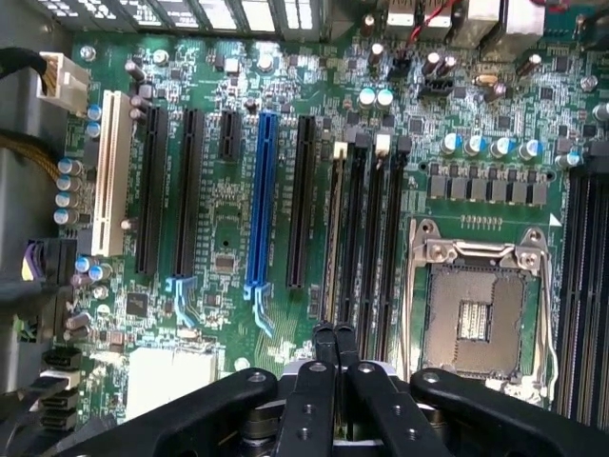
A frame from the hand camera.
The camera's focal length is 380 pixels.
The surface at 358,271 is how far from the CPU socket at pixel 476,308 in cm? No need to be exact.
~6 cm
Guess how far the ram at pixel 335,239 is from the lens. [cm] No need to be exact.
~20 cm
How far away from the viewer does the CPU socket at pixel 476,308 sit in cm? No need to be exact.
~20 cm
At what distance from the camera does the surface at 322,102 appear in cm? No need to be exact.
~20 cm
